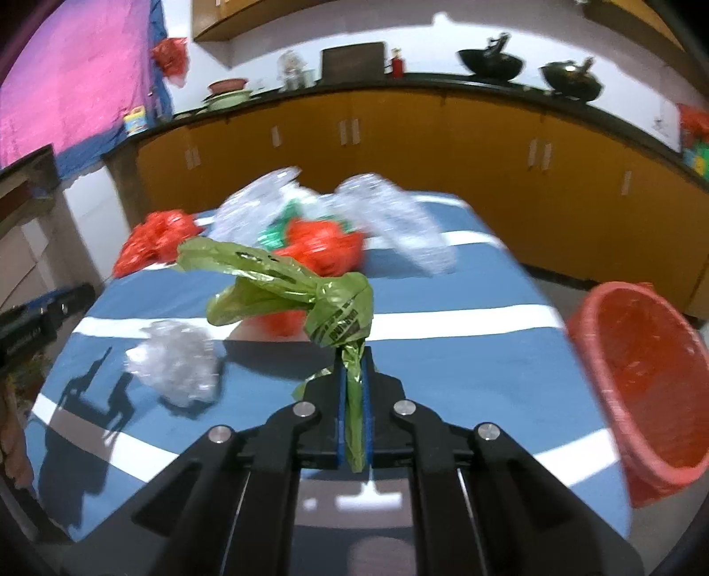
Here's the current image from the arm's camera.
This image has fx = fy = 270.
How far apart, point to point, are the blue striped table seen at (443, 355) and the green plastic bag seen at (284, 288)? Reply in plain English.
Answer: Best guess: 12 centimeters.
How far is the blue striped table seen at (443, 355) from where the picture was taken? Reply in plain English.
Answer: About 18 centimeters.
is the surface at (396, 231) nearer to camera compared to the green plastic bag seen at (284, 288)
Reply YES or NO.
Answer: NO
